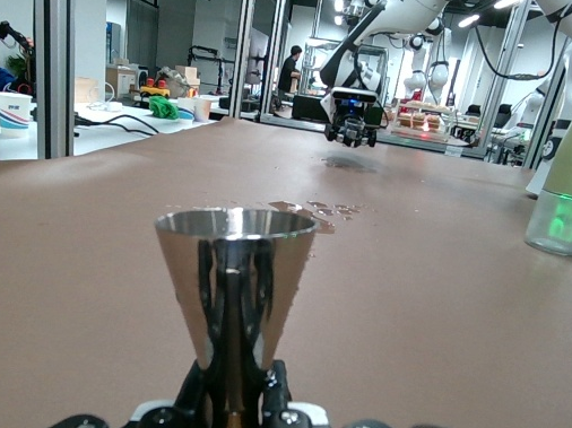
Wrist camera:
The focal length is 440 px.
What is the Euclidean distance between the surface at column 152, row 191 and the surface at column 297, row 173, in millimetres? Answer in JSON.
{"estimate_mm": 380}
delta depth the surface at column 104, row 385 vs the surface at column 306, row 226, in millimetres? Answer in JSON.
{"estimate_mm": 106}
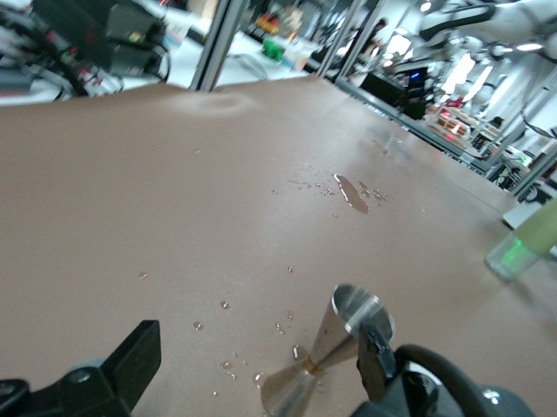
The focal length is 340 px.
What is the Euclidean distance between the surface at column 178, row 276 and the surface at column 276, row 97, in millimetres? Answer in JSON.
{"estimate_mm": 829}
